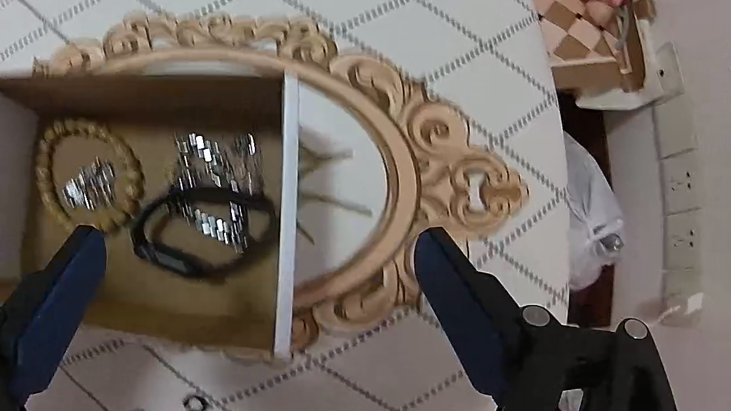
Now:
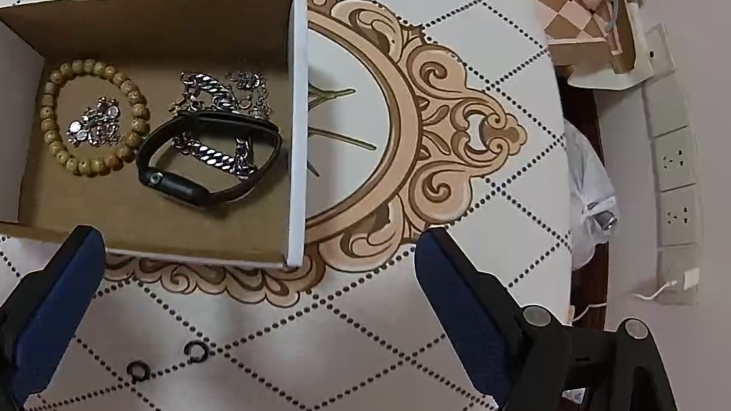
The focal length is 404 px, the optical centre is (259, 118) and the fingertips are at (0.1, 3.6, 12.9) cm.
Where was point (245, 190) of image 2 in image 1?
[238, 260]
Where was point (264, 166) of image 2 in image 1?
[259, 236]
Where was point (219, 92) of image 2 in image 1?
[214, 160]
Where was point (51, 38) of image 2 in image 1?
[44, 97]
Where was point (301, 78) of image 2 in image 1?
[291, 156]
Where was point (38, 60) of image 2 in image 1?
[32, 117]
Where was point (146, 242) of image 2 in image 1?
[143, 302]
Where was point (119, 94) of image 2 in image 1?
[114, 156]
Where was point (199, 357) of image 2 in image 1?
[197, 410]
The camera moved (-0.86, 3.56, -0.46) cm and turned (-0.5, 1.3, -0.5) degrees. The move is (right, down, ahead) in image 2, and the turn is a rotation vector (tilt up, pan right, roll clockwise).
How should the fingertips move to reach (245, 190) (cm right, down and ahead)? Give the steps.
In image 1: (238, 260)
Lens distortion: too large to triangulate
Estimated depth ≈ 21.1 cm
Right of the camera = (x − centre x) × depth ÷ focal length = (245 − 259) × 21.1 ÷ 404 = -0.7 cm
Down from the camera = (y − centre y) × depth ÷ focal length = (190 − 118) × 21.1 ÷ 404 = 3.8 cm
From the fingertips = (right, down, depth) − fingertips = (-0.7, 3.8, 21.1) − (0.1, 3.6, 12.9) = (-0.8, 0.2, 8.2) cm
Would the fingertips close on that exact spot? no
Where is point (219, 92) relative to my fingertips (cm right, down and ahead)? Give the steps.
In image 1: (214, 160)
Lens distortion: small
Without the rotation = (214, 160) rotated by (0.5, -1.3, 0.5) degrees = (204, 156)
Parallax in y = 156 − 92 = 64 px
Pixels from centre = 156 − 118 = 38 px
Depth = (focal length × move down − pixels from centre × move ahead) ÷ parallax = (404 × 3.56 − 38 × (-0.46)) ÷ 64 = (1438.24 − (-17.48)) ÷ 64 = 1455.72 ÷ 64 = 22.7 cm
Right of the camera = (x − centre x) × depth ÷ focal length = (219 − 259) × 22.7 ÷ 404 = -2.2 cm
Down from the camera = (y − centre y) × depth ÷ focal length = (92 − 118) × 22.7 ÷ 404 = -1.5 cm
From the fingertips = (right, down, depth) − fingertips = (-2.2, -1.5, 22.7) − (0.1, 3.6, 12.9) = (-2.3, -5.1, 9.8) cm
Would the fingertips close on that exact spot? no
